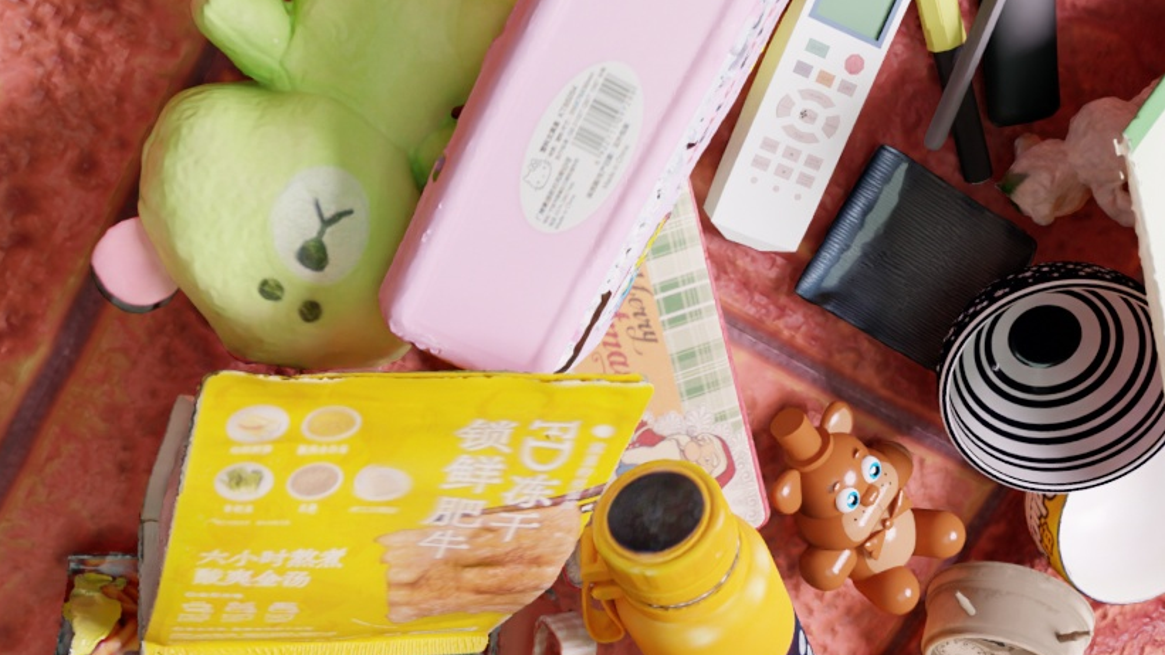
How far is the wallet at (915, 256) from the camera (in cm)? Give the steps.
Edges: (864, 167), (1029, 264)
Physical size ≈ 9.9 cm
Apparent size = √((1029 - 864)² + (264 - 167)²) = 191 px
Focal length ≈ 1300 px
Depth = focal length · physical size / apparent size = 1300 · 9.9 / 191 = 67.4 cm
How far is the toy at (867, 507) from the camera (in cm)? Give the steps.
Edges: (836, 400), (836, 589)
Physical size ≈ 9.9 cm
Apparent size = 589 - 400 = 189 px
Depth = focal length · physical size / apparent size = 1300 · 9.9 / 189 = 68.1 cm
